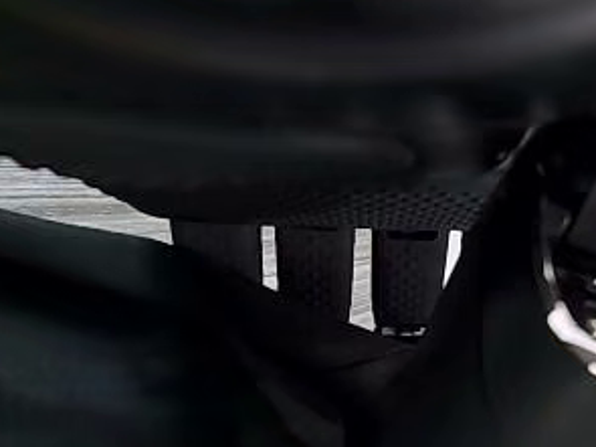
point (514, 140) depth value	6.8 cm
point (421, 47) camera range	5.4 cm
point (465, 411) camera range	6.9 cm
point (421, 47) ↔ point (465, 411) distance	4.1 cm
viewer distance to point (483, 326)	6.8 cm
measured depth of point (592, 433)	5.9 cm
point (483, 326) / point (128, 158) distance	4.4 cm
